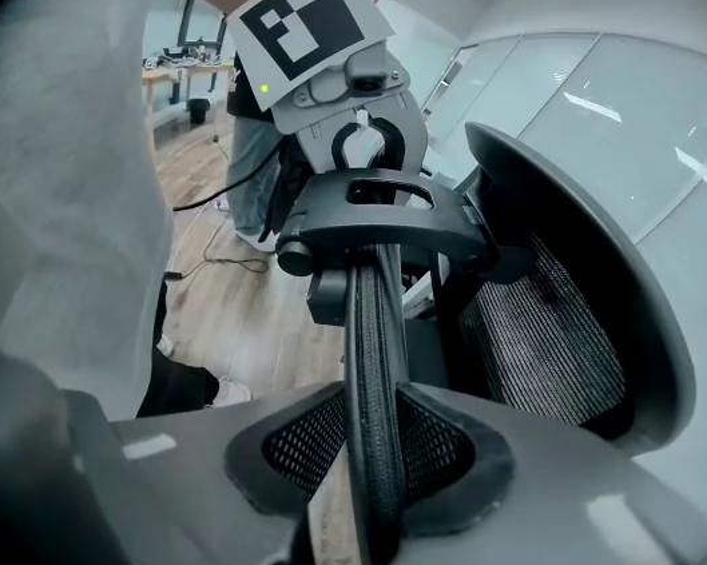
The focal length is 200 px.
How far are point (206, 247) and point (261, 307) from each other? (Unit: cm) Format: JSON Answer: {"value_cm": 53.9}
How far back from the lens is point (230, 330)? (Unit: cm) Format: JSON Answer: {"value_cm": 93.8}
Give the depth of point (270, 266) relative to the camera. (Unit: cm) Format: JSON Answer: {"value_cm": 121.4}
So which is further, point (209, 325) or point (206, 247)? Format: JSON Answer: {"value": "point (206, 247)"}
